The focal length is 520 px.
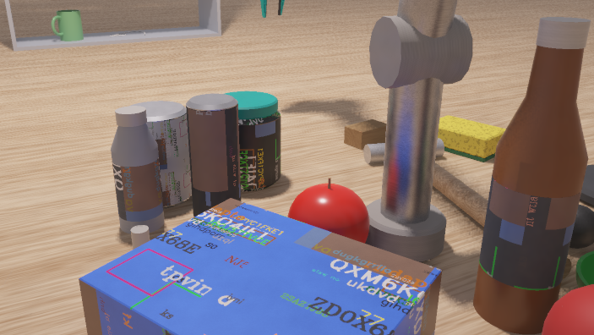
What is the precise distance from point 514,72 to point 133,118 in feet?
3.489

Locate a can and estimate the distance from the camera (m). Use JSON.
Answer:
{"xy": [213, 150], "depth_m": 0.525}

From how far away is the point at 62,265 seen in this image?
1.600 ft

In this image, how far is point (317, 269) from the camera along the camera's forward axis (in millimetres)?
378

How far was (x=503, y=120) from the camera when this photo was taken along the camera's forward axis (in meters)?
0.924

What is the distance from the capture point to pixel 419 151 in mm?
471

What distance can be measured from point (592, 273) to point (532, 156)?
15.5 centimetres

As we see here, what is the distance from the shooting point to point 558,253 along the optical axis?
387 mm

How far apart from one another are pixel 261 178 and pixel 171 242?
0.780 ft

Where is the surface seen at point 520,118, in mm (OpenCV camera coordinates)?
(157, -35, 373)

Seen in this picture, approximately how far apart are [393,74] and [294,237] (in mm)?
158

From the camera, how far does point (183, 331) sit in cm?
31.5

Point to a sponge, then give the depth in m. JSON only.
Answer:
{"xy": [469, 138], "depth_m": 0.744}

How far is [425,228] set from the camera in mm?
490

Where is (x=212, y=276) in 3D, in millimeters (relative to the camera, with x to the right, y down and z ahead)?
(-59, 76, 368)

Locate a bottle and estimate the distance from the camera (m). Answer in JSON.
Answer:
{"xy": [535, 187], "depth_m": 0.368}

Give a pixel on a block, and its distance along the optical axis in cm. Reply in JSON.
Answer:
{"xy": [365, 134], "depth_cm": 77.7}

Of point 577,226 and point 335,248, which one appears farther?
point 577,226

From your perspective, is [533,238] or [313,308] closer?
[313,308]

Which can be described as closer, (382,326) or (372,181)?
(382,326)

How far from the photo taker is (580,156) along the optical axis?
36.3cm
